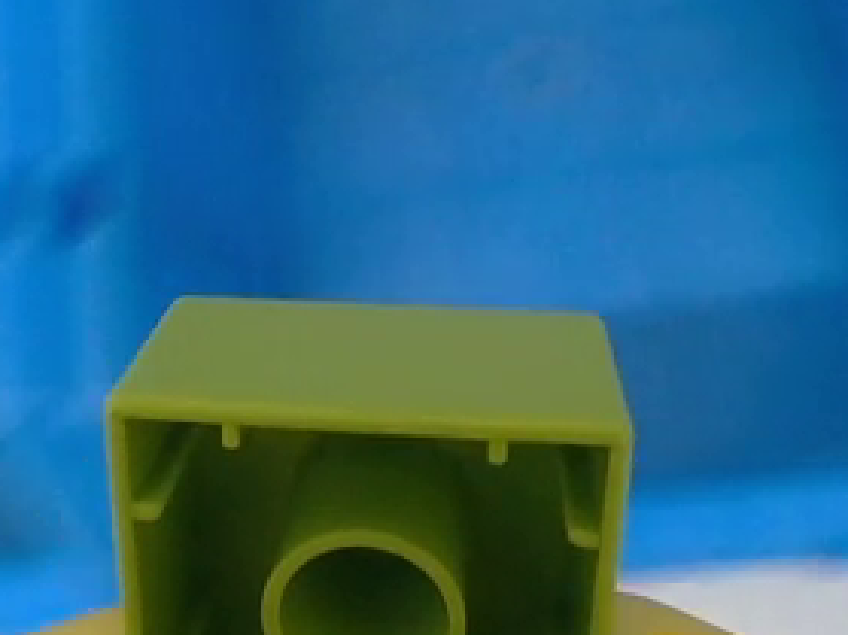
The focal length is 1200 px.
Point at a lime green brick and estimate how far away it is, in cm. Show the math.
Location: (372, 493)
Endpoints: (129, 624), (609, 624)
Apparent size = 609 - 129 = 480 px
Physical size ≈ 3.0 cm
Distance = focal length * physical size / apparent size = 1200 * 3.0 / 480 = 7.5 cm
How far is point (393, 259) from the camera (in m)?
0.274
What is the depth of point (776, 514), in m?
0.200
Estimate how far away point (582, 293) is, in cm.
26.6
